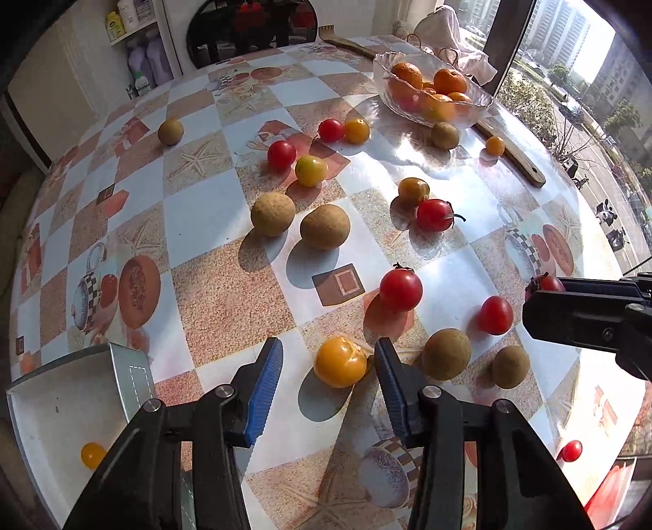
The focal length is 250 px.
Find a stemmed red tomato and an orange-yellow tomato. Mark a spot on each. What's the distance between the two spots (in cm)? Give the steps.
Stemmed red tomato: at (401, 289), depth ≈ 12.1 cm
Orange-yellow tomato: at (340, 361), depth ≈ 10.5 cm
Offset in the image plane ≈ 4.3 cm
Depth offset = 12.1 - 10.5 = 1.6 cm
Straight-line distance = √(offset in the image plane² + depth offset²) = √(4.3² + 1.6²) = 4.6 cm
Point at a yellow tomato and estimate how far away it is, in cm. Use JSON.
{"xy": [356, 129], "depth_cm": 17.3}
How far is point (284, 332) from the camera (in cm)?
13.0
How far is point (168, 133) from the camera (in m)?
0.171
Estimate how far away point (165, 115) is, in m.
0.212
